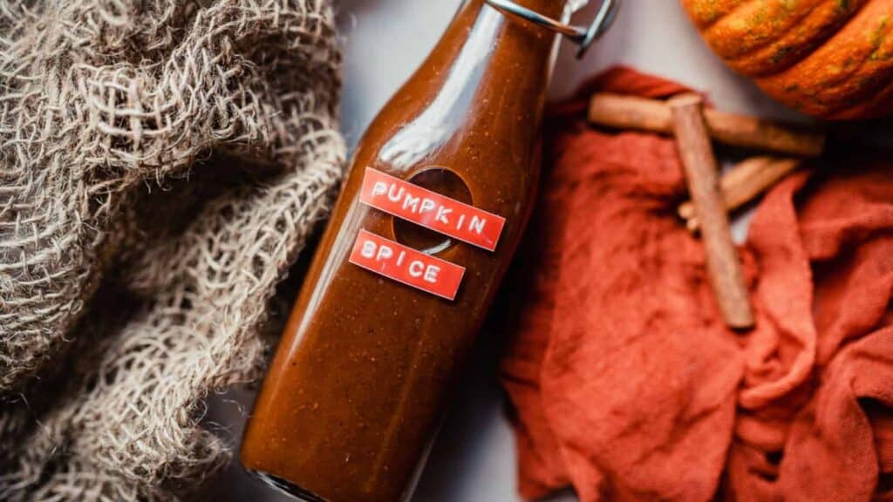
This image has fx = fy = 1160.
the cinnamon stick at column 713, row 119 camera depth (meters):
0.364
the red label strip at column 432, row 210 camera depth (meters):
0.319
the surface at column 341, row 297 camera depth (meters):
0.327
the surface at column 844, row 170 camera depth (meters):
0.368
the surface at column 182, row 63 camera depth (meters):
0.317
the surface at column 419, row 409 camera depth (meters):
0.335
